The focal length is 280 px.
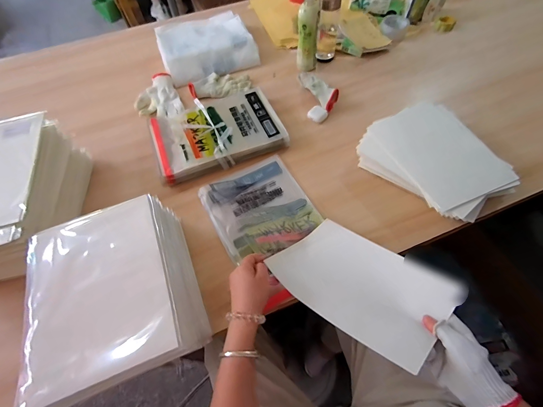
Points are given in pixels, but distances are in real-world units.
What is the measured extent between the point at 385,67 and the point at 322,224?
66.2cm

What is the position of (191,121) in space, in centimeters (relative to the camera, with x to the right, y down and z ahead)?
(-21.8, -22.3, 76.1)

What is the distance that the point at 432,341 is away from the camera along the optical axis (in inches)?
15.37

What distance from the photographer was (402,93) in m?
0.818

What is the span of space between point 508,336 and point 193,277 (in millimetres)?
959

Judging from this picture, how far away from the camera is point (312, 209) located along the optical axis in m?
0.629

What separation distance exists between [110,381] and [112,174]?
0.518 meters

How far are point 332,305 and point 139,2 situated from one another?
107.01 inches

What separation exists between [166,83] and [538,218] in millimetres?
1858

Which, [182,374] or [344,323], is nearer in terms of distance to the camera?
[344,323]

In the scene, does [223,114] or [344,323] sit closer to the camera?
[344,323]

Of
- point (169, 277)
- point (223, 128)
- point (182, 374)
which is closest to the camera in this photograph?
point (169, 277)

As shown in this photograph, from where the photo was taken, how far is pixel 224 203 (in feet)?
2.273

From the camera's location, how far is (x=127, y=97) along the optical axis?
0.910 meters

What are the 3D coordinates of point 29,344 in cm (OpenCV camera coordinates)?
(-33.7, 19.6, 38.8)

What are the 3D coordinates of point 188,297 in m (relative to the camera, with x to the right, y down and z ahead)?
(-0.140, 0.158, 0.470)

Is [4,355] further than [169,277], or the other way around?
[4,355]

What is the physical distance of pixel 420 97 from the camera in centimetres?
80.9

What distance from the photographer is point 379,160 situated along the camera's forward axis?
0.642m

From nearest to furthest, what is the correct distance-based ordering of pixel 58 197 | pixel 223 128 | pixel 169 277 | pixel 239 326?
pixel 239 326, pixel 169 277, pixel 58 197, pixel 223 128

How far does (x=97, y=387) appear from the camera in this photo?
341mm

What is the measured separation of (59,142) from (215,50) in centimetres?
54.7

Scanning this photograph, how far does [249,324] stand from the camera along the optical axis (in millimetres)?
389
